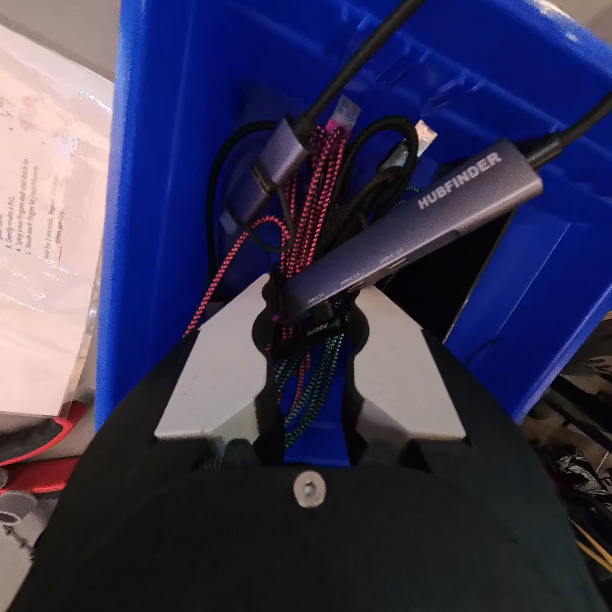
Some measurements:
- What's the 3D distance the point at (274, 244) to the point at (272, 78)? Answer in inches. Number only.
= 3.3
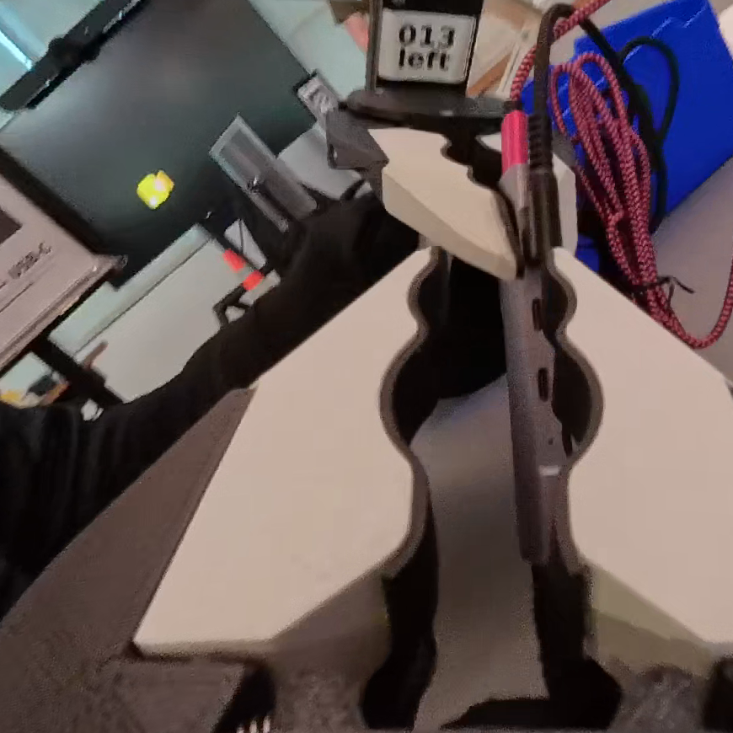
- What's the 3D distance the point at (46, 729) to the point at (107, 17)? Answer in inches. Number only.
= 156.9
